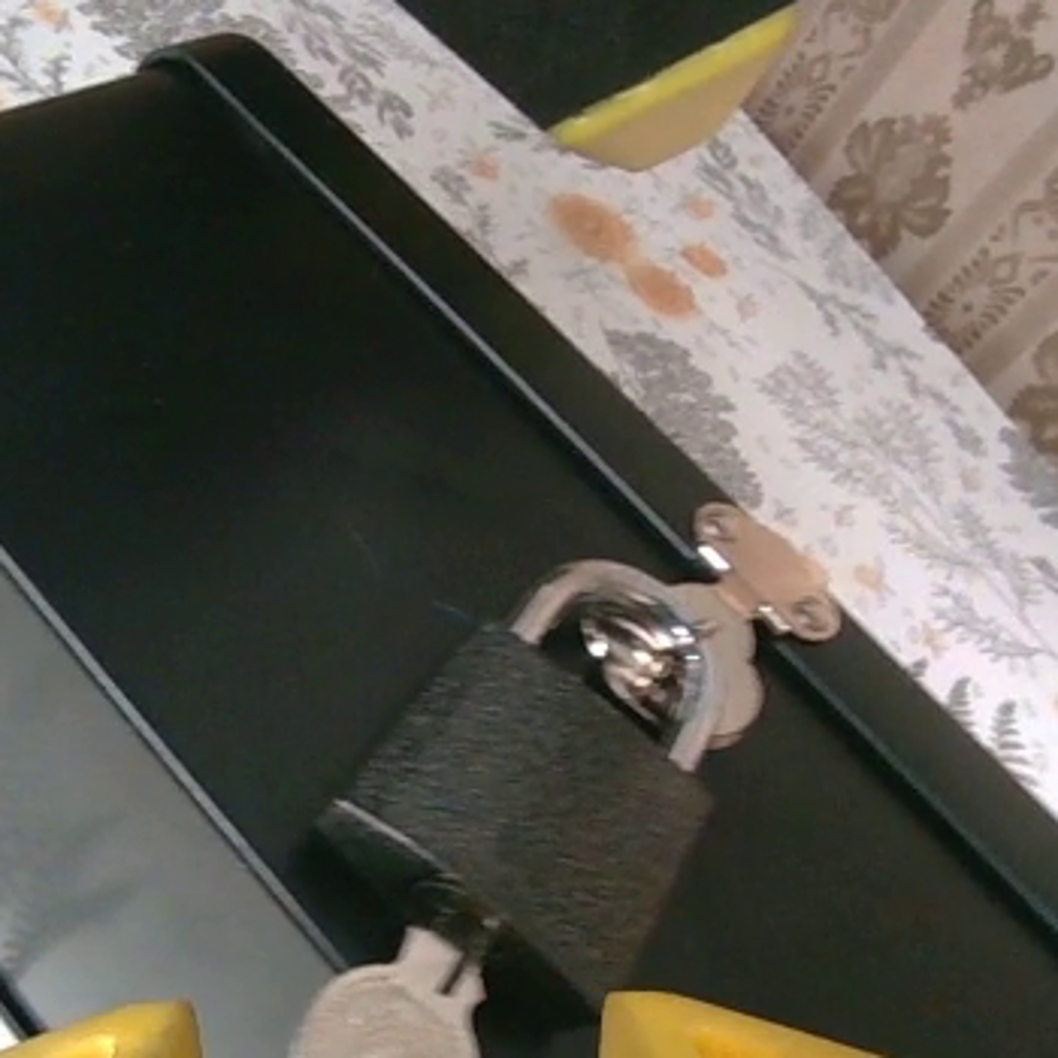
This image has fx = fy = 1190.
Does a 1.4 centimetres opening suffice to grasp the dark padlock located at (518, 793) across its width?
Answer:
Nope
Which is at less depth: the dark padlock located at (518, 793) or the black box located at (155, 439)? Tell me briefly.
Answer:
It looks like the dark padlock is nearer.
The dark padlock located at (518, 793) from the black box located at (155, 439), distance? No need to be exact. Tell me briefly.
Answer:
That's roughly 6 centimetres.
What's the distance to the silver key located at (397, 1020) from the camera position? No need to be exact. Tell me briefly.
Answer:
Close to 11 centimetres.
